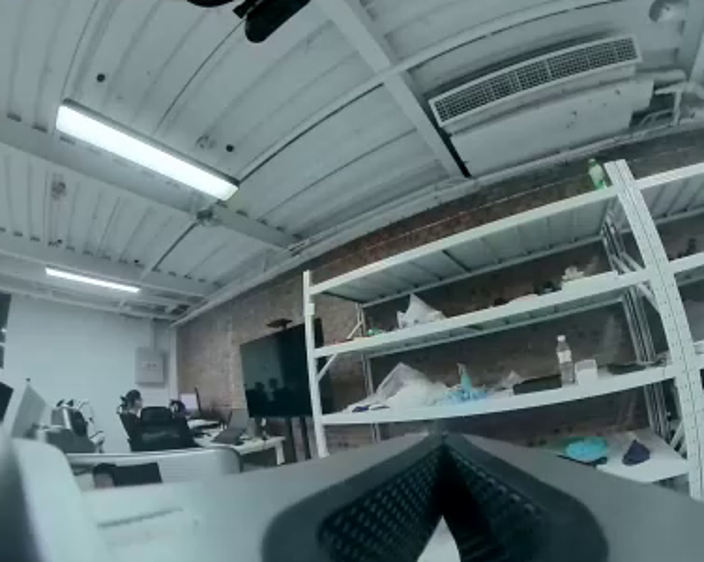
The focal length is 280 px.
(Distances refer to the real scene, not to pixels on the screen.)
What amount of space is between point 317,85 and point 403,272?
123.5cm

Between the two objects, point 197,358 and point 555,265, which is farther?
point 197,358

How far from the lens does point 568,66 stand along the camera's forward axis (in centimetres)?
97.3

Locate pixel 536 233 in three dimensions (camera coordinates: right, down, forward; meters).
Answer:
(0.954, -0.271, 1.267)

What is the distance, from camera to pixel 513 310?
3.425 ft

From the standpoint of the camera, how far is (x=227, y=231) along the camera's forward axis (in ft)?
8.778

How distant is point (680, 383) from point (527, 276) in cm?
109.6

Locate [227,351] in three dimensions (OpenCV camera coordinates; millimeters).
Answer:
(-1721, 920, 3886)

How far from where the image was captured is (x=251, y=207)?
2704mm

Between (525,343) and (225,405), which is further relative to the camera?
(225,405)

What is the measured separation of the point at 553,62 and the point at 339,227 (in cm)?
202.0

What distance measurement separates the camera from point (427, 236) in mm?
2130

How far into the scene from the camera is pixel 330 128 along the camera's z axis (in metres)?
1.865

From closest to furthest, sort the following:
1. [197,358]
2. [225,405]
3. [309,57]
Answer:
1. [309,57]
2. [225,405]
3. [197,358]

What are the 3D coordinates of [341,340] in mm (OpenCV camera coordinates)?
(-99, 508, 2482)

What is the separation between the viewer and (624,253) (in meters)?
1.096

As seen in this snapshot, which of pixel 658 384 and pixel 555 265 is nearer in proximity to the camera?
pixel 658 384

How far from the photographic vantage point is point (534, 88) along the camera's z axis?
43.43 inches

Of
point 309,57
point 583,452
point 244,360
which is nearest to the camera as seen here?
point 583,452

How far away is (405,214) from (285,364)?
153.7 cm

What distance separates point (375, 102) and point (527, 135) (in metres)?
0.969

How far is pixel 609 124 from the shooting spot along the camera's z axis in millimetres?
1145

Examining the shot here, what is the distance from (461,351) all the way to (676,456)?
136.8 centimetres
